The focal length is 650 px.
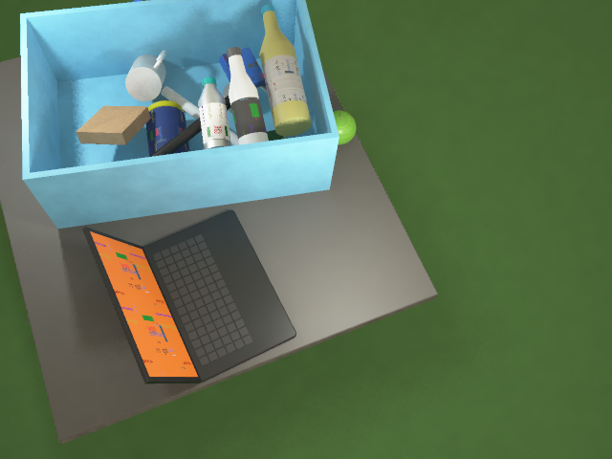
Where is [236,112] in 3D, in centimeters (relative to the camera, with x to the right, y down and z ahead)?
(-14.0, -23.7, 130.7)

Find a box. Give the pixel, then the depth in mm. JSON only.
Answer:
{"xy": [114, 125], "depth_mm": 1353}

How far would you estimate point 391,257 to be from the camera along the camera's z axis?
4.619ft

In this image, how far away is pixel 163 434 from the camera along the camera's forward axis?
1.895m

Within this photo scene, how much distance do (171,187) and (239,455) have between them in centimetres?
93.2

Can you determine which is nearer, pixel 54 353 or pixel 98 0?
pixel 54 353

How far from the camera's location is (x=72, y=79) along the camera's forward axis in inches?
61.00

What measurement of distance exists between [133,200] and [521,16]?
196.4 centimetres

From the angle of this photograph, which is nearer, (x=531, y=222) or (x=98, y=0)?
(x=531, y=222)

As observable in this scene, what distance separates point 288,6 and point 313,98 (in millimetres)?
226

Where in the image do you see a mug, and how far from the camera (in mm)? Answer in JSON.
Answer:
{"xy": [146, 76], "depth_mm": 1434}

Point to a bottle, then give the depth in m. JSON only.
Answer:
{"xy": [245, 101], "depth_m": 1.301}

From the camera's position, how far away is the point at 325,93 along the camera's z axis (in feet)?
4.299

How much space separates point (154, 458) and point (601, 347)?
1.428 metres

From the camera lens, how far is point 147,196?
52.74 inches

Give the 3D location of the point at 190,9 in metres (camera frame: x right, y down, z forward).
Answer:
(-0.252, -0.482, 1.415)

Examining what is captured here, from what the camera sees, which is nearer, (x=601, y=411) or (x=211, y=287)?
(x=211, y=287)

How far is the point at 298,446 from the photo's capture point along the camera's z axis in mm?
1902

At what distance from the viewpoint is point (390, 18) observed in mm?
2595

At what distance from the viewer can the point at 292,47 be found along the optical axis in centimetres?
136.9
